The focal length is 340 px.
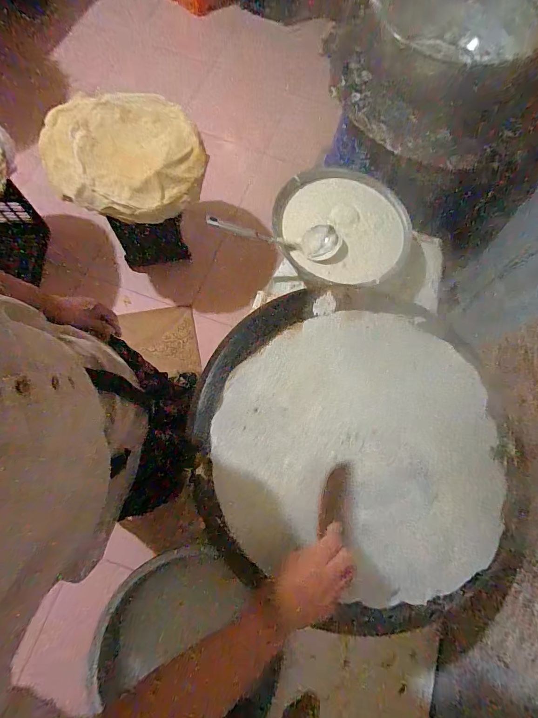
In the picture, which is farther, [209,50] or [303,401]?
[209,50]

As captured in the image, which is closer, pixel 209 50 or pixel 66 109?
pixel 66 109

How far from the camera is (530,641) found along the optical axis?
50.9cm

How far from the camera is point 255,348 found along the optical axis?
0.578 m

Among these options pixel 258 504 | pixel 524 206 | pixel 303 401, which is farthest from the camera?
pixel 524 206

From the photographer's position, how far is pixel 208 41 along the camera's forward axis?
49.96 inches

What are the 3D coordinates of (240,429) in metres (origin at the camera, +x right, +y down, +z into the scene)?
(-0.044, 0.109, 0.531)

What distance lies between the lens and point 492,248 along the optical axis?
0.856m

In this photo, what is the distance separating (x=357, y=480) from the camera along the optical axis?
1.682 feet

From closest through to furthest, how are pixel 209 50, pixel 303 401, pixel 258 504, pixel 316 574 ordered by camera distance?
pixel 316 574, pixel 258 504, pixel 303 401, pixel 209 50

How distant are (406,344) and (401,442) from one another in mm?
166

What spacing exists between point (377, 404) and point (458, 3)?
716 mm

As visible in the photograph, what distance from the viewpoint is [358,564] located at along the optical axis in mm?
476

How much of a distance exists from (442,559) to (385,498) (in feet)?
0.380

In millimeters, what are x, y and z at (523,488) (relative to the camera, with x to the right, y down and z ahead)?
(453, 229, 606)

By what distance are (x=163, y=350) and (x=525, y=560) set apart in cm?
119.9

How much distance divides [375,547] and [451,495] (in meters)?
0.152

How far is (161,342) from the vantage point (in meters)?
1.347

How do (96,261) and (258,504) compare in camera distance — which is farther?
(96,261)

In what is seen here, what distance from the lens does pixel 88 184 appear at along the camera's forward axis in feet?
3.165

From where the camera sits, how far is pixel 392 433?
0.537 metres

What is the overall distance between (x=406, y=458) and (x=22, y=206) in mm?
1570

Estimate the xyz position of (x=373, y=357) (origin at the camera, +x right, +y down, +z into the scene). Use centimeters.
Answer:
(17.8, -0.2, 58.2)
